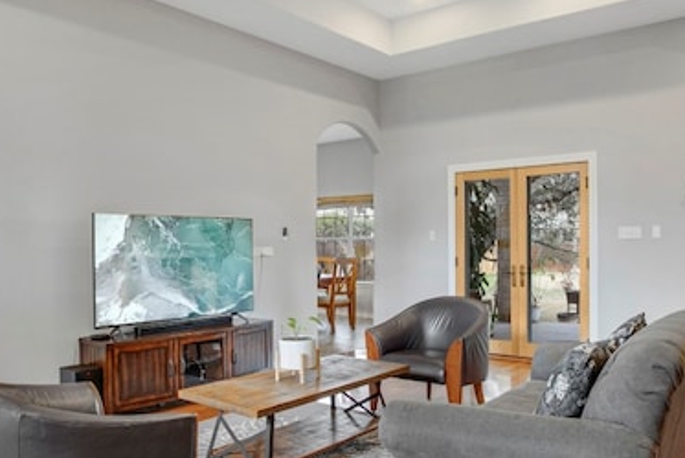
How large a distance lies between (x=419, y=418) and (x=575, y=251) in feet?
13.9

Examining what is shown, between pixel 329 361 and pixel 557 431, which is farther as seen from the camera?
pixel 329 361

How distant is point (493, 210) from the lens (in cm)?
616

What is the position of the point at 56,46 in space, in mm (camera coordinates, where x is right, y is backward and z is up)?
(-1993, -4273, 1274)

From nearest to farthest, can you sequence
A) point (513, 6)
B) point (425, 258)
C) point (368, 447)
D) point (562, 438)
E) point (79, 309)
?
point (562, 438) → point (368, 447) → point (79, 309) → point (513, 6) → point (425, 258)

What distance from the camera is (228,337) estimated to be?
15.2 ft

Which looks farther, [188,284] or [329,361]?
[188,284]

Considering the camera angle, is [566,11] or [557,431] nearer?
[557,431]

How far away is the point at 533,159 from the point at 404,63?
5.68 ft

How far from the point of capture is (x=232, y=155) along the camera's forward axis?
5.38 metres

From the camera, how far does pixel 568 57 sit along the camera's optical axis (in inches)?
221

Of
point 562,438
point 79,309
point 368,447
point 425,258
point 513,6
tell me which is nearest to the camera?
point 562,438

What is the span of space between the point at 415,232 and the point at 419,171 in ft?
2.31

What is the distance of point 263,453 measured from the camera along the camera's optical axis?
9.49 ft

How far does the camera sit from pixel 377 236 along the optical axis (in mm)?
7010

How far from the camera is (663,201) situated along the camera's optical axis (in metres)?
5.06

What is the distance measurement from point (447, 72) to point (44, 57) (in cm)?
397

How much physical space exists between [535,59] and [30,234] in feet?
15.6

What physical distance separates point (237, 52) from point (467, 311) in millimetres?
3143

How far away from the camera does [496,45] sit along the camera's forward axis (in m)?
5.69

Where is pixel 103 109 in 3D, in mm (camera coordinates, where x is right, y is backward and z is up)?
(-1769, -4519, 891)

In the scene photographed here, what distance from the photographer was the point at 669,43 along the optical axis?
5.03 m

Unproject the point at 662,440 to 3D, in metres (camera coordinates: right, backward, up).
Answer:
(0.98, -1.70, -0.65)
